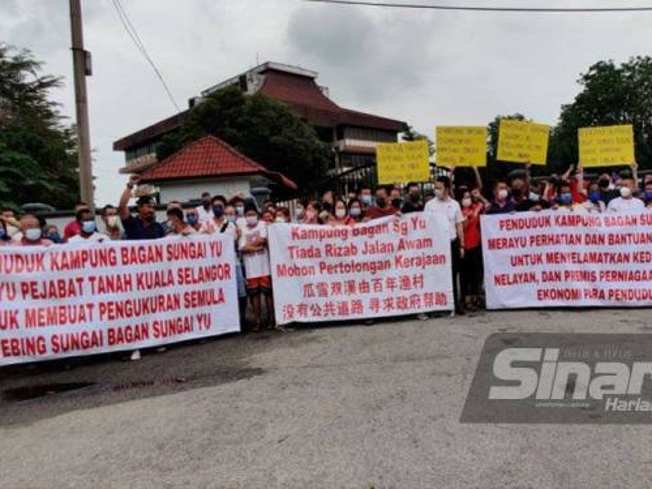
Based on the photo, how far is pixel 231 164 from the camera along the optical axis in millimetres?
19486

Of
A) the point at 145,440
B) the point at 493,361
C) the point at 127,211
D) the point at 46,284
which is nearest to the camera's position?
the point at 145,440

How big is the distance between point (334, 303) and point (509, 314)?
2281 mm

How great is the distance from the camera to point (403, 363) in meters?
4.96

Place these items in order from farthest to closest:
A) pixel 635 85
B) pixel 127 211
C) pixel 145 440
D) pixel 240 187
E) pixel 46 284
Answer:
1. pixel 635 85
2. pixel 240 187
3. pixel 127 211
4. pixel 46 284
5. pixel 145 440

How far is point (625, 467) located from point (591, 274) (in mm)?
4522

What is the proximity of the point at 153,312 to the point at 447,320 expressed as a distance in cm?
363

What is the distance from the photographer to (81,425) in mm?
4069

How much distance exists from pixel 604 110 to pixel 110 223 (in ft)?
168

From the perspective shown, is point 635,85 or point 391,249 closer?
point 391,249

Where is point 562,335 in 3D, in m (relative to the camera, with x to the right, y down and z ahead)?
(2.50, 0.97, 5.50)

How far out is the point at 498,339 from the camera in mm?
5508

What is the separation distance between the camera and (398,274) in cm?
700

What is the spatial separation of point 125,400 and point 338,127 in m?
49.1

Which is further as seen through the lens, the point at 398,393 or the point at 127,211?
the point at 127,211

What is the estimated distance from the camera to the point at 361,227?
7055mm

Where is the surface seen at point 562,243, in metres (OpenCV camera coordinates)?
(3.20, -0.02, 7.03)

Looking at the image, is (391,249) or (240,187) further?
(240,187)

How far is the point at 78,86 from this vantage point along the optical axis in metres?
9.90

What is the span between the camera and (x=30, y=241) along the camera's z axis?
242 inches

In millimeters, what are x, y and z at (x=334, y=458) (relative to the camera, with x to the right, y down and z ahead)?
(52, 1300, 3183)

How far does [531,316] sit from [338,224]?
9.15 ft

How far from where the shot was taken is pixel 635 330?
5595mm
